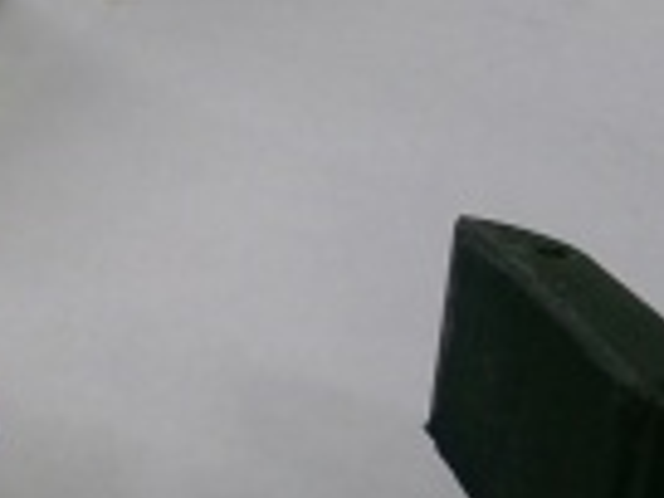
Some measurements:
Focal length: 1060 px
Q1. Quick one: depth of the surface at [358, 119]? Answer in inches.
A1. 8.3 inches.

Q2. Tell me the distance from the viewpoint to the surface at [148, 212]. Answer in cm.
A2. 18.5 centimeters.

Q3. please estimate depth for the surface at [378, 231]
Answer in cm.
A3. 18.8 centimeters.

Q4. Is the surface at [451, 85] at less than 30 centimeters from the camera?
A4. Yes.

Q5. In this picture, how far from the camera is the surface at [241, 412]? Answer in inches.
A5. 6.1 inches.

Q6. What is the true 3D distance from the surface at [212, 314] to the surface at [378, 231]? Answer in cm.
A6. 3.5 centimeters.

